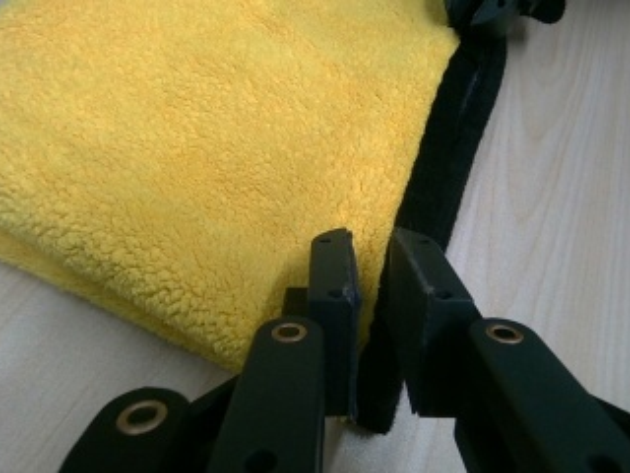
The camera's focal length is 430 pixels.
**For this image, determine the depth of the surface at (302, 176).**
11.5 cm.

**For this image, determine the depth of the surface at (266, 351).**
6.4 cm.

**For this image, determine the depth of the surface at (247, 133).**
11.9 cm.

